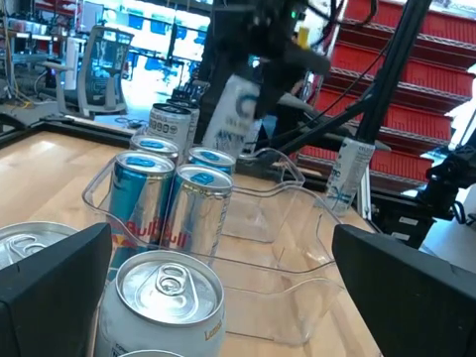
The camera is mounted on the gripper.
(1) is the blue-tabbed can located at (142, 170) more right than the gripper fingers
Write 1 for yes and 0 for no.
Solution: 0
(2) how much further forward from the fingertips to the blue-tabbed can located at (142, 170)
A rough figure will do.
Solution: ~6in
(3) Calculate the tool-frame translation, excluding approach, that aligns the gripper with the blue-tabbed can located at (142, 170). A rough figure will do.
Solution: 2in to the left; 1in down
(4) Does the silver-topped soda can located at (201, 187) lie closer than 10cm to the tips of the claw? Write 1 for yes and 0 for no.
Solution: 0
